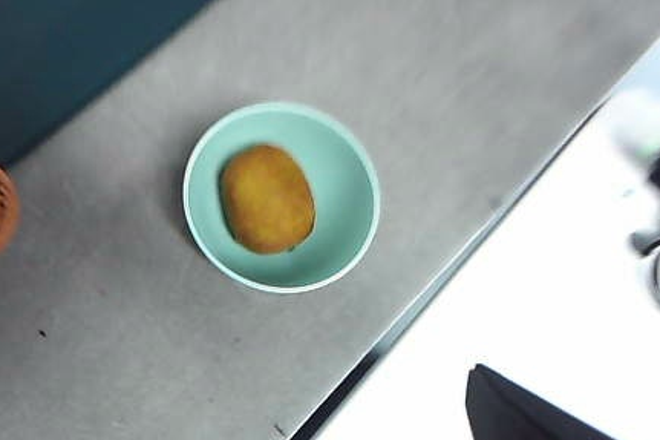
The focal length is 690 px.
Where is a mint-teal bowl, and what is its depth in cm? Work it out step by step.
Location: (333, 158)
Endpoints: (182, 197), (380, 197)
Span in the image = 380 - 182 = 198 px
Real span ~ 12.2 cm
Depth = focal length * real span / span in the image = 690 * 12.2 / 198 = 42.5 cm
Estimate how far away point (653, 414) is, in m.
0.454
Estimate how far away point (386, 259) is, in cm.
47.4
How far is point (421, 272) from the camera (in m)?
0.473
